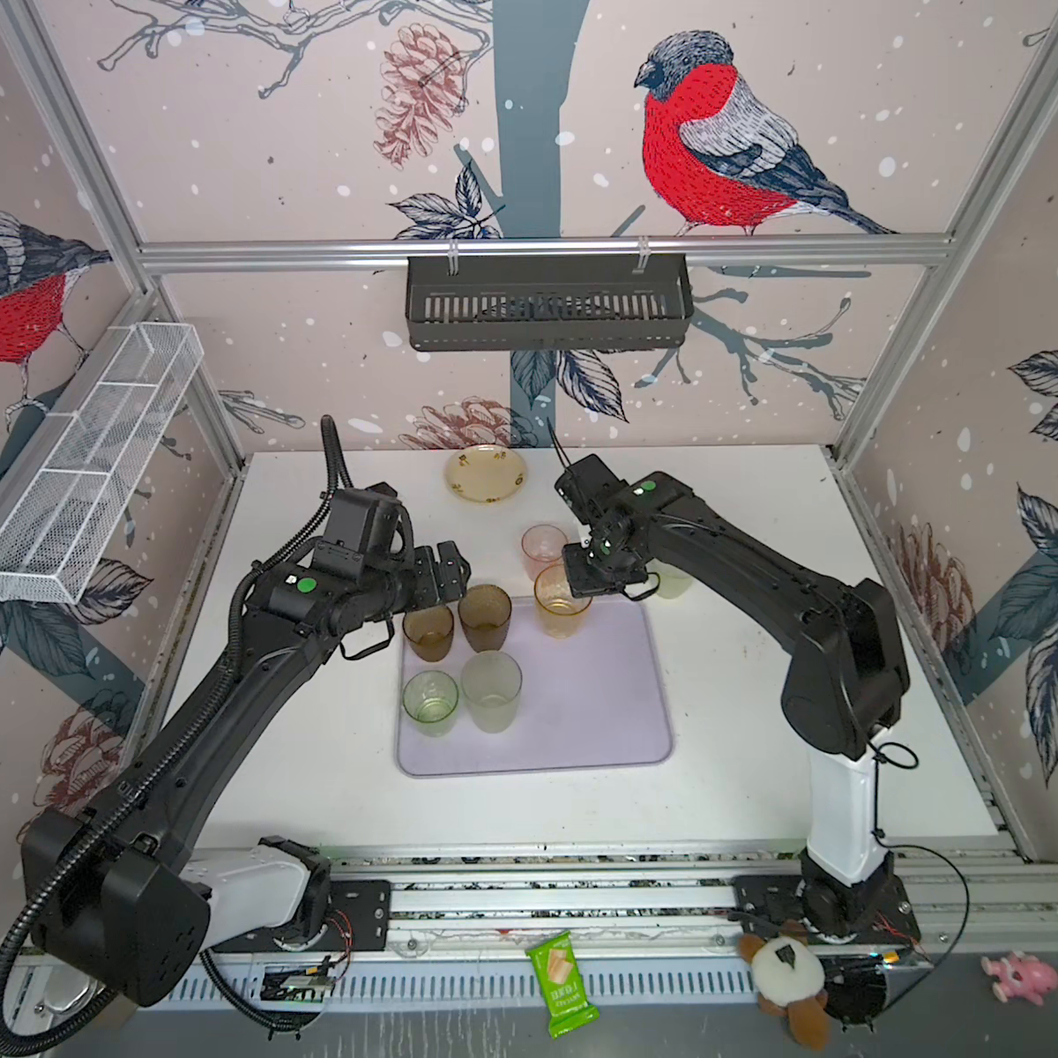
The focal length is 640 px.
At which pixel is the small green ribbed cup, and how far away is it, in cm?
(430, 698), 90.5 cm
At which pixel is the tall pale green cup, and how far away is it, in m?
(492, 692), 0.907 m
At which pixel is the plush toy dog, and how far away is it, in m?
(788, 971), 0.681 m
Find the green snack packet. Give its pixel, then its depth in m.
(556, 967), 0.700 m
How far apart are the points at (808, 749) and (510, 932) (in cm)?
42.0
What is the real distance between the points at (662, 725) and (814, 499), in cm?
54.5
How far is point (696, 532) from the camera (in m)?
0.607
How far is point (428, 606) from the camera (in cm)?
68.9
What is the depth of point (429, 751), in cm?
86.8
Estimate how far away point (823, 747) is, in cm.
53.6
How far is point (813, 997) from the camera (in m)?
0.672
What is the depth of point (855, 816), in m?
0.585
